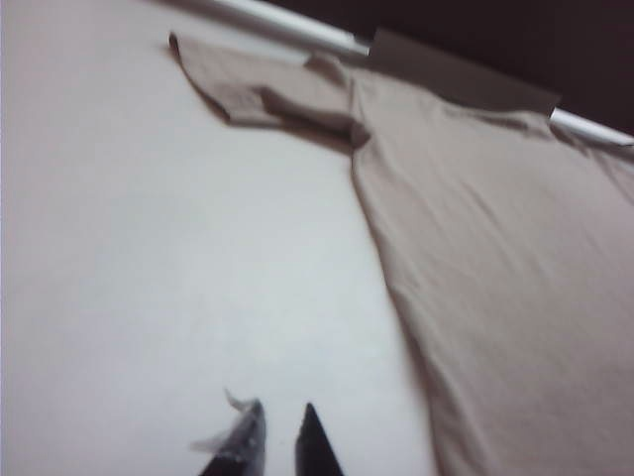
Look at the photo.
Prompt: If the image were mirrored left to right before planning, on which side, right or left, would the cloth seen at (x=500, y=220) appear?
Response: left

Prompt: Does the cloth seen at (x=500, y=220) come after or before the image centre in a left-to-right scan?
Response: after

